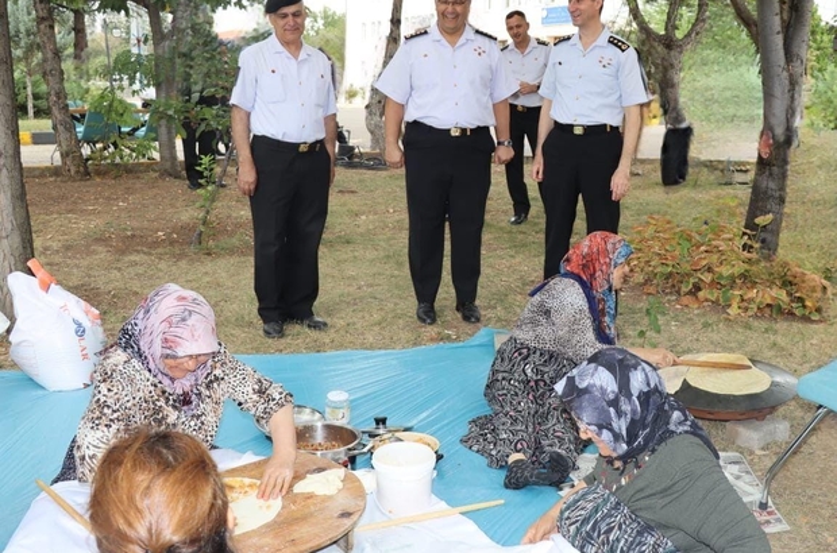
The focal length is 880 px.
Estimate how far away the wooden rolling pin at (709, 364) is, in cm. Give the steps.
Edge pixels: (675, 362), (752, 367)
Physical size: about 29.7 cm
Apparent size = sqrt((752 - 675)^2 + (367 - 362)^2) = 77 px
Depth = focal length * physical size / apparent size = 880 * 29.7 / 77 = 339.4 cm
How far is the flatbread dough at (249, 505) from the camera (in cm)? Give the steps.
Edge pixels: (229, 505), (282, 505)
Physical size: about 13.0 cm
Apparent size = 282 - 229 = 53 px
Depth = focal length * physical size / apparent size = 880 * 13.0 / 53 = 215.8 cm
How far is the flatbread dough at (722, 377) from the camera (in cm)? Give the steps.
Edge pixels: (685, 376), (772, 379)
Physical size: about 32.9 cm
Apparent size = sqrt((772 - 685)^2 + (379 - 376)^2) = 87 px
Depth = focal length * physical size / apparent size = 880 * 32.9 / 87 = 332.8 cm
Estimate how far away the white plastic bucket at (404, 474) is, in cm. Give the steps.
Edge pixels: (403, 441), (403, 516)
Physical size: about 22.7 cm
Apparent size = 516 - 441 = 75 px
Depth = focal length * physical size / apparent size = 880 * 22.7 / 75 = 266.3 cm
